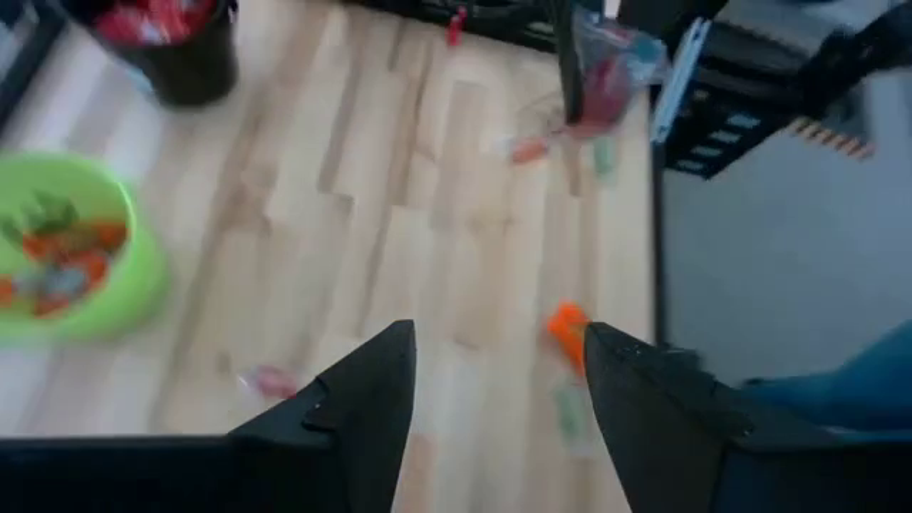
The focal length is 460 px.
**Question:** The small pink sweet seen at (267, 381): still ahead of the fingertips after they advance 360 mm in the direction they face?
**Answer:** No

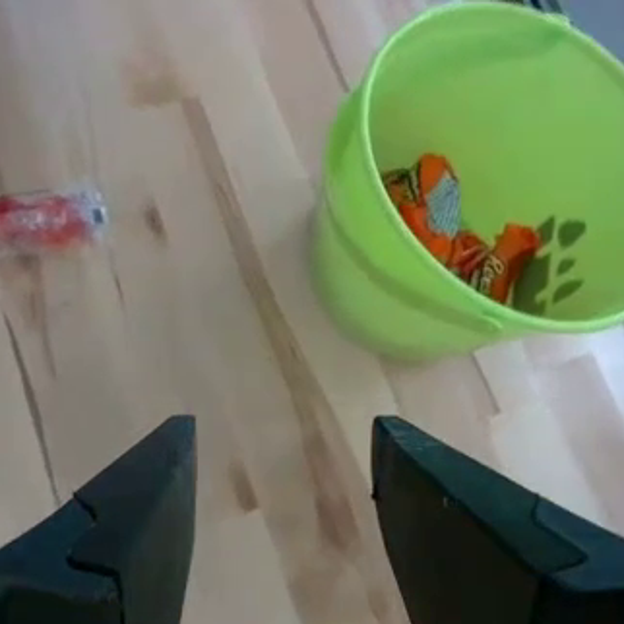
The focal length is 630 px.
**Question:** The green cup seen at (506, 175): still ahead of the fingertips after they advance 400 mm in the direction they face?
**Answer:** No

